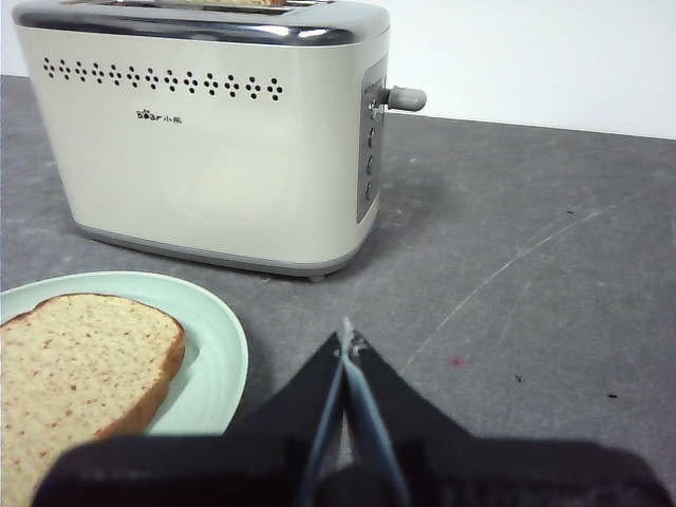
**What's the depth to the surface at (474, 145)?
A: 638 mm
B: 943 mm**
A: 638 mm

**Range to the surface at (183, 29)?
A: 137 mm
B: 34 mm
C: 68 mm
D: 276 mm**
D: 276 mm

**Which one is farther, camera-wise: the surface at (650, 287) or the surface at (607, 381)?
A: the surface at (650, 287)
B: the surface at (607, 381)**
A: the surface at (650, 287)

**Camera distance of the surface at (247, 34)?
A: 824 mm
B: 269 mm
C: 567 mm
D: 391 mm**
B: 269 mm

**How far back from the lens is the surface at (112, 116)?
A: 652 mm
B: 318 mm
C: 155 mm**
B: 318 mm

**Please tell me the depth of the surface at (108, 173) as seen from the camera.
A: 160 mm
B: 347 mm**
B: 347 mm

